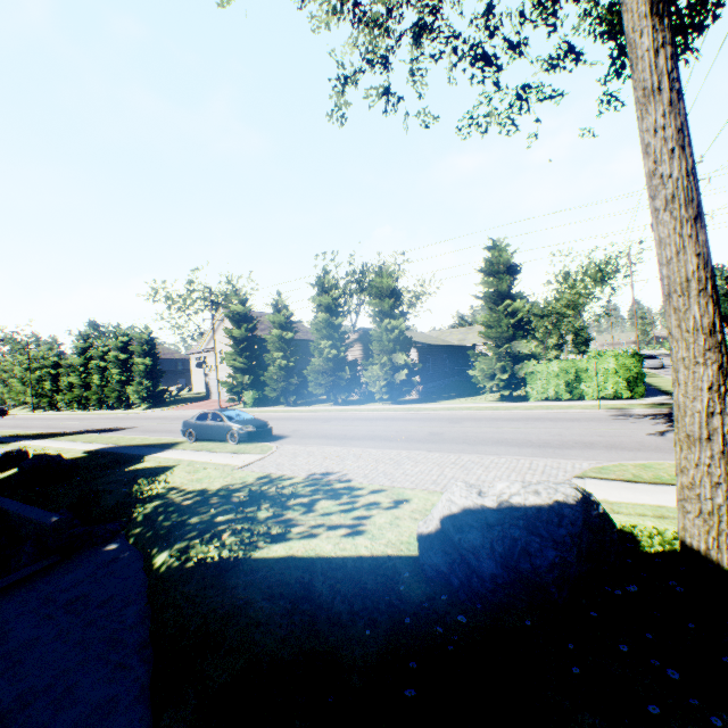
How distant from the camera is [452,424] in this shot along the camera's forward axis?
17.6m

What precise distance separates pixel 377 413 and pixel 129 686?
19549 mm

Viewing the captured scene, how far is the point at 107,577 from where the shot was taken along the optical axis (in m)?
7.39

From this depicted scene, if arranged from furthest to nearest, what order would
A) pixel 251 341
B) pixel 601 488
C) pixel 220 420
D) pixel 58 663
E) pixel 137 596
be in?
pixel 251 341 → pixel 220 420 → pixel 601 488 → pixel 137 596 → pixel 58 663

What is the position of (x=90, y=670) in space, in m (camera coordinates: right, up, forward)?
(-3.88, -4.35, 5.17)

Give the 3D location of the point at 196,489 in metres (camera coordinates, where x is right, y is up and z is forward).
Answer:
(-4.99, -3.74, 10.82)

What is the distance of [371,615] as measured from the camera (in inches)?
181

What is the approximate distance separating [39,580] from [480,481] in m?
10.0

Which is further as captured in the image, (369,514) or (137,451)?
(137,451)

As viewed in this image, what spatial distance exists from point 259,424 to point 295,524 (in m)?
10.1

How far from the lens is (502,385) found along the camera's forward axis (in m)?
23.5

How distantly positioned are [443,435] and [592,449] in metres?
5.57

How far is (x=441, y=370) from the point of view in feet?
120

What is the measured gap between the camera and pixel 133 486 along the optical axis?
468 inches

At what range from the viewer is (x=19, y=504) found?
972 centimetres

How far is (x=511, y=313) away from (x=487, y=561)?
21175 millimetres

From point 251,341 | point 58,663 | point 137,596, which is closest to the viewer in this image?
point 58,663

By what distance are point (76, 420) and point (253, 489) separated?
1598 inches

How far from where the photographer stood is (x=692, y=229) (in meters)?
5.11

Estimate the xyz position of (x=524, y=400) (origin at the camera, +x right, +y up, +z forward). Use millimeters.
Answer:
(10315, -2369, 23328)

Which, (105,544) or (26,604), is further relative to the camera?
(105,544)

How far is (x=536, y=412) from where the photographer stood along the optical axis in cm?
1905
